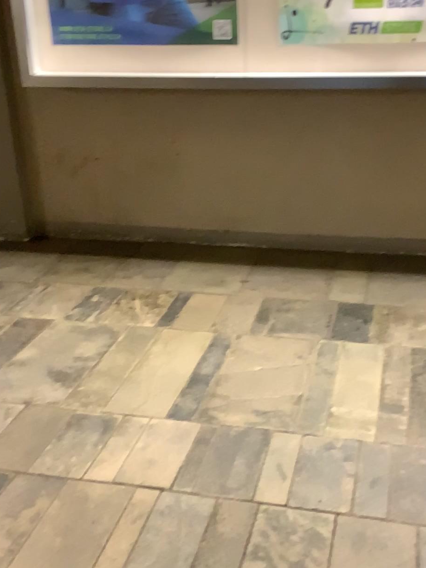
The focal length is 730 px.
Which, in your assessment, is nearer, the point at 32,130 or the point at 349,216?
the point at 349,216

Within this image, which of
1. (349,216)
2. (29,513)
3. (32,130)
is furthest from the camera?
(32,130)

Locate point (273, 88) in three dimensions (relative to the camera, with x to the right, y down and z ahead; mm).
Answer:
(257, -833, 3130)

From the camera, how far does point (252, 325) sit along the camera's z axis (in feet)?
8.76

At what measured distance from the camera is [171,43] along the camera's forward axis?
316 cm

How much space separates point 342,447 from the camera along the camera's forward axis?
195 cm

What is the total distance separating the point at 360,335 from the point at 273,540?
1.08 metres

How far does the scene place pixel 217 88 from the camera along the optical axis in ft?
10.5

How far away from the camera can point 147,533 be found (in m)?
1.67

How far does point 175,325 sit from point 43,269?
89cm

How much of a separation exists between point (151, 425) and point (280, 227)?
5.08 ft

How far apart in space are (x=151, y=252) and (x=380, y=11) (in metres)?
1.44

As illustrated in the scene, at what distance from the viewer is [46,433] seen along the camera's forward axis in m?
2.06

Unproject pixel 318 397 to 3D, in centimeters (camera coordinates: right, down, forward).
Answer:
(32, 34, 218)

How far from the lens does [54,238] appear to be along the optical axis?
3.67 m

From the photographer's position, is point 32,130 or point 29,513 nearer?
point 29,513

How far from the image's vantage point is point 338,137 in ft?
10.4

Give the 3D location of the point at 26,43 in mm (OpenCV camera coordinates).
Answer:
(-842, -1085, 3339)

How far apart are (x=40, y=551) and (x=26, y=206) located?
2.30 m

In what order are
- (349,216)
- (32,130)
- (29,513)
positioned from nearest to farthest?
(29,513) < (349,216) < (32,130)

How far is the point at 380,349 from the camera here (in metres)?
2.46

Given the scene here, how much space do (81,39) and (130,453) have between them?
203 centimetres
